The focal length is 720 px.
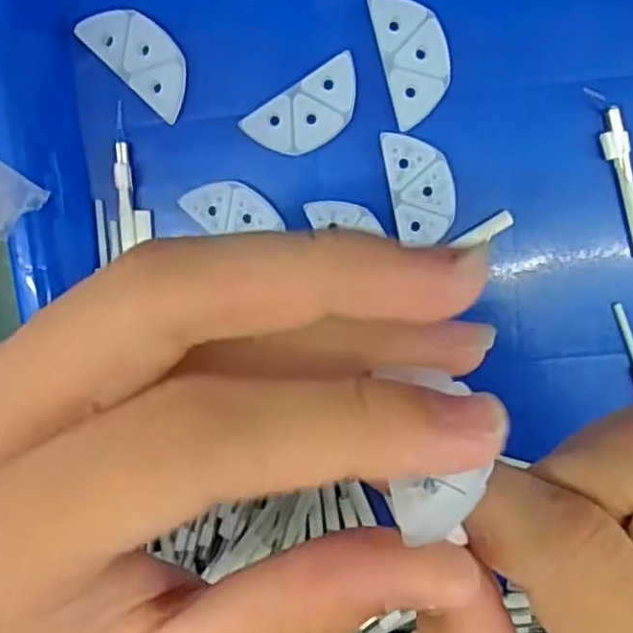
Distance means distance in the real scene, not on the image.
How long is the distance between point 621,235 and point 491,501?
0.453ft

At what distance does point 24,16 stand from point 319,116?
0.093 m

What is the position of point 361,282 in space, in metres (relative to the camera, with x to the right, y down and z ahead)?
(0.007, -0.005, 0.113)

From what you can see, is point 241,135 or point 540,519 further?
point 241,135

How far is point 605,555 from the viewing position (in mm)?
121

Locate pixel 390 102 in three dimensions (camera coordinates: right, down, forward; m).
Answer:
(0.023, -0.067, 0.225)

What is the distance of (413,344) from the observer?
14.7cm

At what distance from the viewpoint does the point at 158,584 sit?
138 mm

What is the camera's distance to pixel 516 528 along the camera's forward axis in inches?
4.91

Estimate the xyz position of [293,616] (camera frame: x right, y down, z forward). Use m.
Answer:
(-0.004, 0.051, 0.122)

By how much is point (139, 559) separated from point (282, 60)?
0.161 metres

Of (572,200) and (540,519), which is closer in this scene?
(540,519)

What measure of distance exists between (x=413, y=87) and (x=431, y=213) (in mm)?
39

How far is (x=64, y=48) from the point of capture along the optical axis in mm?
226

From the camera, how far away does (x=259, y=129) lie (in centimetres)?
22.8

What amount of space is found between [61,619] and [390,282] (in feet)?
0.261

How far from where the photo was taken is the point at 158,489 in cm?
10.5

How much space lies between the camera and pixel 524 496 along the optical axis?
5.05 inches

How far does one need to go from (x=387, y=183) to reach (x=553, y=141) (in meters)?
0.058

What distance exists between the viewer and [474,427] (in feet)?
0.364

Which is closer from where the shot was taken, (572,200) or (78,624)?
(78,624)
